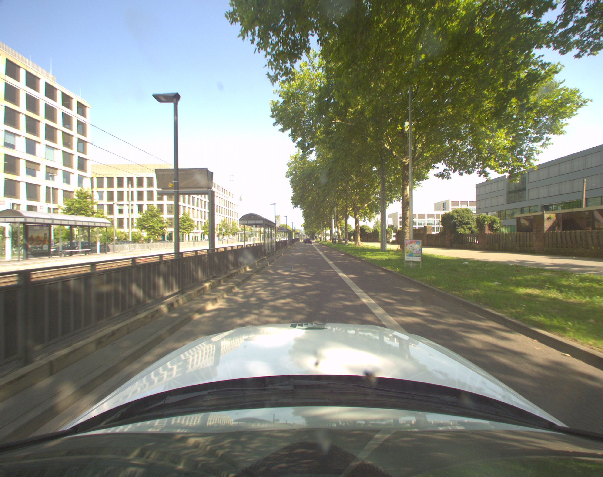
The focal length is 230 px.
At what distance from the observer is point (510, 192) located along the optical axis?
5503 centimetres

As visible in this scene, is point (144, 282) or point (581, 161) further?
point (581, 161)

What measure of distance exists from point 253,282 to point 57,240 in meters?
17.9

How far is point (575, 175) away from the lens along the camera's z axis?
4143cm

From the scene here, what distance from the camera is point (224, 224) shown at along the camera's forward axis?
79.7 m

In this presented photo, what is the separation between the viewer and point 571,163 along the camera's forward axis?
1656 inches

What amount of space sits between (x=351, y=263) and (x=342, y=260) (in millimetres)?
1422

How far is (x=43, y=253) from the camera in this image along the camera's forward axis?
15221mm

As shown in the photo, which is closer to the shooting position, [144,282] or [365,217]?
[144,282]

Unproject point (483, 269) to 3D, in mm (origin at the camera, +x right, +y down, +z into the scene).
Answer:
(6688, 1218, 8512)

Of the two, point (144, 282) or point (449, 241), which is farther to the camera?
point (449, 241)

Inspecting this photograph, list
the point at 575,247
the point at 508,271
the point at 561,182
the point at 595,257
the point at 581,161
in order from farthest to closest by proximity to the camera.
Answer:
1. the point at 561,182
2. the point at 581,161
3. the point at 575,247
4. the point at 595,257
5. the point at 508,271

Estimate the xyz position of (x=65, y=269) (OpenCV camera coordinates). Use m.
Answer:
(-12.57, 1.66, 11.81)

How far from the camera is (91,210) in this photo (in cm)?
3017

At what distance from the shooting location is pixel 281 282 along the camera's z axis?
795cm

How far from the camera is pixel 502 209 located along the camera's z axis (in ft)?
187

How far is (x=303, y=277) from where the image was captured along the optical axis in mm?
8854

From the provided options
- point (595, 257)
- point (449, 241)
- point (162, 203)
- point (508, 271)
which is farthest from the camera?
point (162, 203)

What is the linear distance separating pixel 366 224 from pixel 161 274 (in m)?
60.5

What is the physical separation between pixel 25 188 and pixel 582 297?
62.4 meters

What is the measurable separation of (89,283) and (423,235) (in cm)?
3191

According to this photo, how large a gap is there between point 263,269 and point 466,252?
51.2 feet

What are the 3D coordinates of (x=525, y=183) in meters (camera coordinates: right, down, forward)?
(50.14, -12.12, 51.43)
